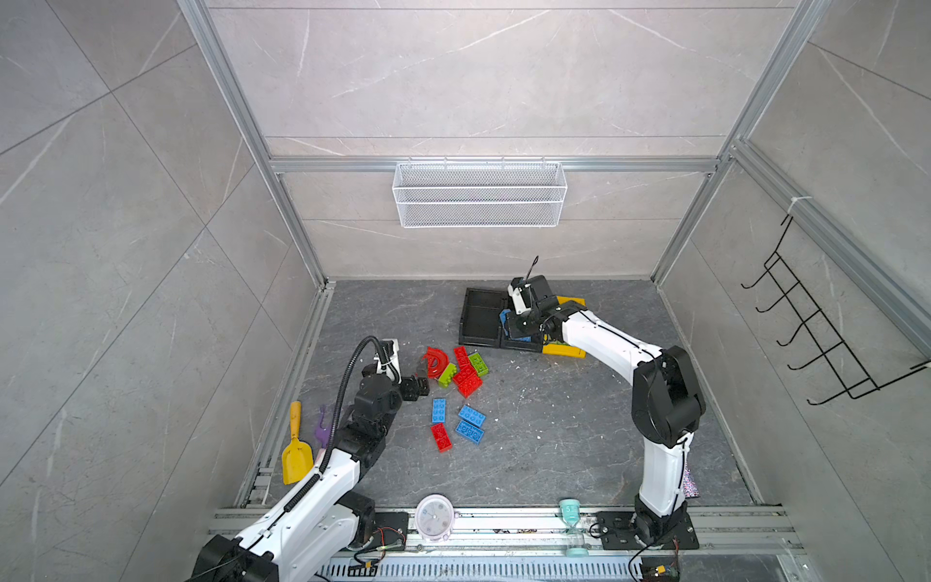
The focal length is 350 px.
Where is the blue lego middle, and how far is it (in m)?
(466, 413), 0.905 m
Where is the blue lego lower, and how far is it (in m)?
(472, 432), 0.870 m
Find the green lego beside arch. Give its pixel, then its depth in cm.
(449, 372), 96.9 cm
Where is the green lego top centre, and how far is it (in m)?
(481, 368), 0.991 m
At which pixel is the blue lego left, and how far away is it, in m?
(440, 406), 0.918 m
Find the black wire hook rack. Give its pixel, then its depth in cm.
(817, 325), 70.7 cm
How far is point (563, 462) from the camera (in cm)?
84.6
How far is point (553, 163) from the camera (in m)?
0.92
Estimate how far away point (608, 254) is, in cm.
119.9
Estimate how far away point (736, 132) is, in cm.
86.9
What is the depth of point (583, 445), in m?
0.87
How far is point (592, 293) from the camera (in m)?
1.20
